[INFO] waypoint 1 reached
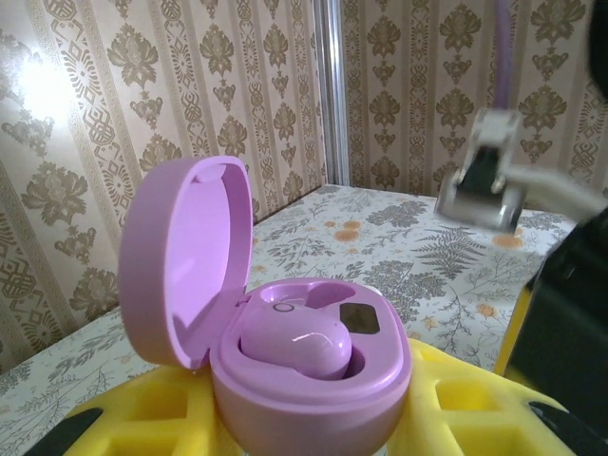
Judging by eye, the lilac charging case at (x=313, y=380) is 6 centimetres from the camera.
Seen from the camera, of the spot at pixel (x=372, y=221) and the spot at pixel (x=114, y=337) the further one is the spot at pixel (x=372, y=221).
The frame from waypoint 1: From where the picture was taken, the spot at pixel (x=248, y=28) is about 61 centimetres away.
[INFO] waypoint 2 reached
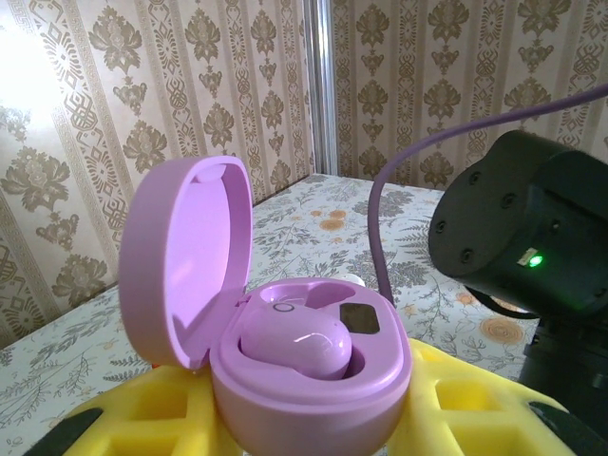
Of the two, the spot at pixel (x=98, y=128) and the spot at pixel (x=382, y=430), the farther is the spot at pixel (x=98, y=128).
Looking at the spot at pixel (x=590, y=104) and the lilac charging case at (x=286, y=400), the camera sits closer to the lilac charging case at (x=286, y=400).
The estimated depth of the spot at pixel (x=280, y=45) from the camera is 70 centimetres.
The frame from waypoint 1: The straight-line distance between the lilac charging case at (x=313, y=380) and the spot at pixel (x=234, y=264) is 5 centimetres.
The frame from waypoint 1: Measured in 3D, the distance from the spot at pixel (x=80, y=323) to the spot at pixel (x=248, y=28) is 51 centimetres.
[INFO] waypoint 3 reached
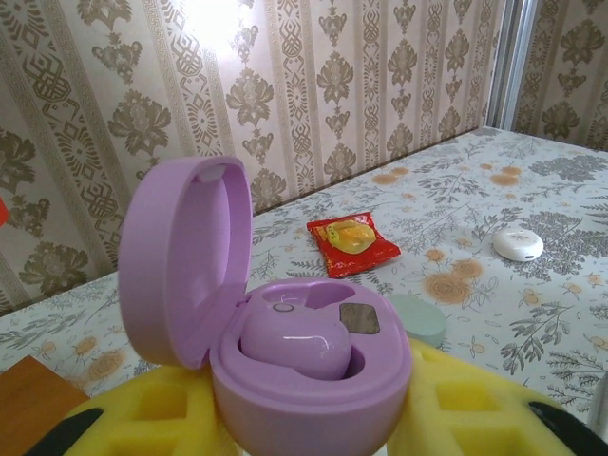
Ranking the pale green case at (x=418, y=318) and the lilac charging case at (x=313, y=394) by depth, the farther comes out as the pale green case.
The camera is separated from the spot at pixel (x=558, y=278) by 38 centimetres.
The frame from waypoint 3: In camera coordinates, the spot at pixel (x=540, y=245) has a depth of 40 centimetres.
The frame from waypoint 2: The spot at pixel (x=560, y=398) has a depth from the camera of 17 centimetres.
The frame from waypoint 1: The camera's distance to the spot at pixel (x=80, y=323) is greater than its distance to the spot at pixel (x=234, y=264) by 36 centimetres.
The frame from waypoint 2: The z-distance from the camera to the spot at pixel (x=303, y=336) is 6 centimetres.
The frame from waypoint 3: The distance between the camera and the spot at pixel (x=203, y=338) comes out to 8 centimetres.
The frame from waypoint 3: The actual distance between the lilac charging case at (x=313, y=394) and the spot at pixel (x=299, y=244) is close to 41 centimetres.
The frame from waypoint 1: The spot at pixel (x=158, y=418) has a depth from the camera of 7 centimetres.
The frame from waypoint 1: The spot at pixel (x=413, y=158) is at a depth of 77 centimetres.
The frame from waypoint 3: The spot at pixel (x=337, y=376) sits 7 centimetres from the camera.
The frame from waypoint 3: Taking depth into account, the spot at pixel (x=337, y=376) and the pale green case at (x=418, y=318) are 27 centimetres apart.
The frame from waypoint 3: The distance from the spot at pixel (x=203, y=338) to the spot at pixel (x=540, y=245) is 42 centimetres.
